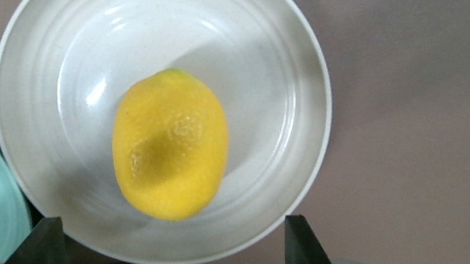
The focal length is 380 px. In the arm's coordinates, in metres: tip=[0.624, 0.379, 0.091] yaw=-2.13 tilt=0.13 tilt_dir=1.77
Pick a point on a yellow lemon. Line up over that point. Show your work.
Yellow lemon: at (170, 144)
Spot straight below the gripper: (180, 201)
Offset right in the image ≈ -0.004 m
Offset up in the image ≈ 0.028 m
Image right, in the arm's axes = (cos(yaw), sin(yaw)) = (cos(-2.13), sin(-2.13)) = (-0.531, -0.848)
Image up, in the arm's axes = (-sin(yaw), cos(yaw)) = (0.848, -0.531)
Move = offset right × image right + offset up × image up = -0.004 × (-0.531, -0.848) + 0.028 × (0.848, -0.531) = (0.026, -0.011) m
Target = tip + move = (0.624, 0.379) + (0.026, -0.011) = (0.650, 0.368) m
Distance to move = √(0.026² + (-0.011)²) = 0.028 m
Lined up before moving (within 0.02 m)? 0.028 ≥ 0.02, so no
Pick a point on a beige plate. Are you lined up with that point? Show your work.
Beige plate: at (255, 43)
Spot straight below the gripper: (180, 201)
Offset right in the image ≈ 0.039 m
Offset up in the image ≈ 0.070 m
Image right, in the arm's axes = (cos(yaw), sin(yaw)) = (cos(-2.13), sin(-2.13)) = (-0.531, -0.848)
Image up, in the arm's axes = (-sin(yaw), cos(yaw)) = (0.848, -0.531)
Move = offset right × image right + offset up × image up = 0.039 × (-0.531, -0.848) + 0.070 × (0.848, -0.531) = (0.039, -0.070) m
Target = tip + move = (0.624, 0.379) + (0.039, -0.070) = (0.663, 0.309) m
Distance to move = √(0.039² + (-0.070)²) = 0.080 m
Lined up (within 0.02 m)? 0.080 ≥ 0.02, so no
